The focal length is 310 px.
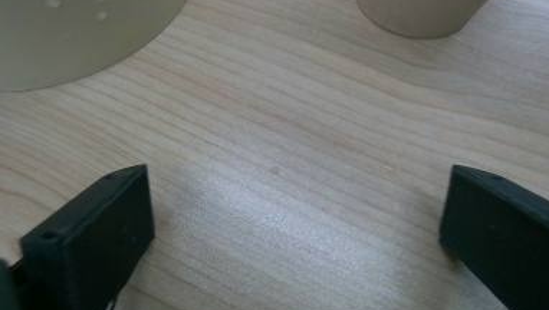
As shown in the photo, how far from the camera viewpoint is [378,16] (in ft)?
0.441

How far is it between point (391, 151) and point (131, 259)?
0.089m

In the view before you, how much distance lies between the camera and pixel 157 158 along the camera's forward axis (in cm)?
10.9

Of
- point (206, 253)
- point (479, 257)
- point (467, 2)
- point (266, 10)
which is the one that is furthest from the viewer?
point (266, 10)

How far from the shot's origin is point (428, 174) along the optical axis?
0.354 feet

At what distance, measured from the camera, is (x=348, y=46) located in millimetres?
132

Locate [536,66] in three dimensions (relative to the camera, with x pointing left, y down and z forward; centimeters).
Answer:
(-10.8, -3.6, 12.9)

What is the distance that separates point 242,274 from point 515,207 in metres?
0.071

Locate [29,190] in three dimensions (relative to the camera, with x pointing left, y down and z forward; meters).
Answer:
(0.083, 0.012, 0.103)

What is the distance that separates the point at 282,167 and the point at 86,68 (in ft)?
0.283

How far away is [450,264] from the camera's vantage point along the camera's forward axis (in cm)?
9.5

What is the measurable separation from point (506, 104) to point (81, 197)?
145 millimetres

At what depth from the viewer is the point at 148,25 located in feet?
0.415

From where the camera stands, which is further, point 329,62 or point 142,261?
point 329,62

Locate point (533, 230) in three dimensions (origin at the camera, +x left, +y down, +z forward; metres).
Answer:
(-0.051, 0.015, 0.062)

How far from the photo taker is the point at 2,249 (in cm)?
9.5

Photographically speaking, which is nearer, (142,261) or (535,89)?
(142,261)

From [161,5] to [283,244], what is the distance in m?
0.107

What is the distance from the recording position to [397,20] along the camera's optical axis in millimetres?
130

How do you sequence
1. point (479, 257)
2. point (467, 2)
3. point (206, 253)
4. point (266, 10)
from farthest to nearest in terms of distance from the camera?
point (266, 10), point (467, 2), point (206, 253), point (479, 257)

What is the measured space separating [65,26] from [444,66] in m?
0.142

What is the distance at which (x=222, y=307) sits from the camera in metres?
0.089
